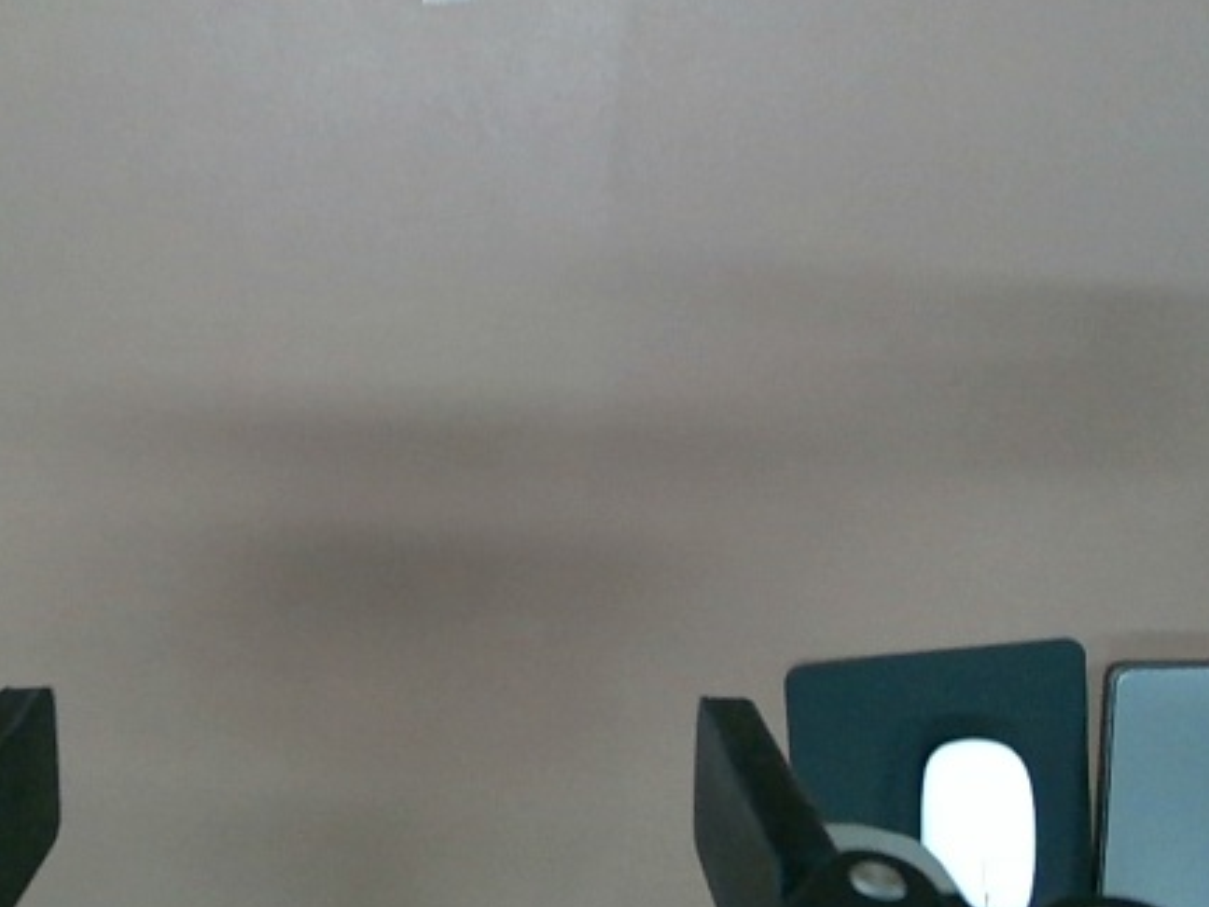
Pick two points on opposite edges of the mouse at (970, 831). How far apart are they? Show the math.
Actual size ≈ 6.0 cm
Endpoints: (922, 831), (1034, 831)
Size in pixels = 1034 - 922 = 112 px
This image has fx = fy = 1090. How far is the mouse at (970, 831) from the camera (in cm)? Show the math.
Distance = focal length · actual size / size in pixels = 1090 · 6.0 / 112 = 58.4 cm
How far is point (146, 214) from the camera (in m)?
0.56
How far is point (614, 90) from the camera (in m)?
0.55
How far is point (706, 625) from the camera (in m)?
0.58
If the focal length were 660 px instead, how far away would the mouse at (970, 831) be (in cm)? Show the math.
Distance = focal length · actual size / size in pixels = 660 · 6.0 / 112 = 35.4 cm
